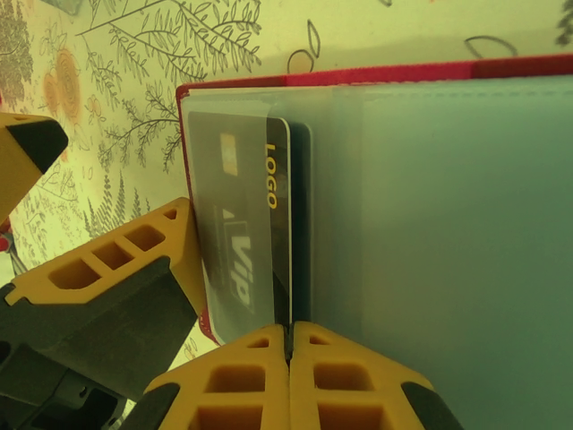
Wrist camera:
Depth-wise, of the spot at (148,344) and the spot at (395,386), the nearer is the spot at (395,386).
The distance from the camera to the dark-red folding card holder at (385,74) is 7.5 centimeters.
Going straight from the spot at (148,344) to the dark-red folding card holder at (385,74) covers 10.0 centimeters.
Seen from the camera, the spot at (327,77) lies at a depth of 8.6 centimeters.
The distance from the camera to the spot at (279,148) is 8.5 centimeters.
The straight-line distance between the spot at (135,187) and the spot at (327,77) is 13.4 centimeters.
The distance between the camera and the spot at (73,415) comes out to 10.7 centimeters.
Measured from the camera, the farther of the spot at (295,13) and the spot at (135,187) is the spot at (135,187).
